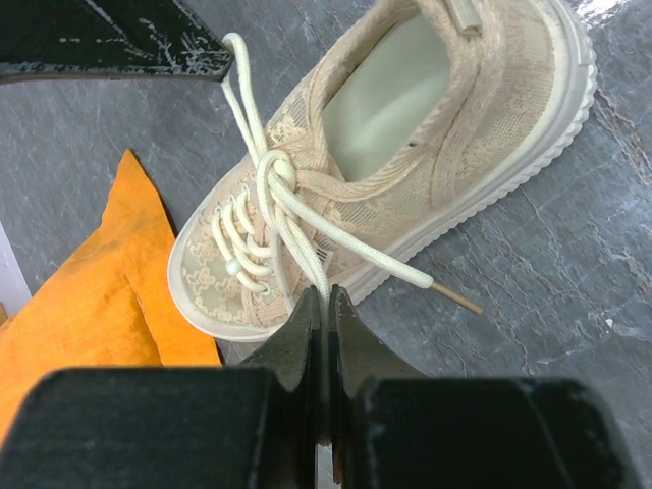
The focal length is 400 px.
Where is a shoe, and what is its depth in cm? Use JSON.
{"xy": [442, 102], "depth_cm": 10.1}
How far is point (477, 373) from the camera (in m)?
0.20
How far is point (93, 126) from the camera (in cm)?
35.1
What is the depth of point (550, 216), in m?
0.17
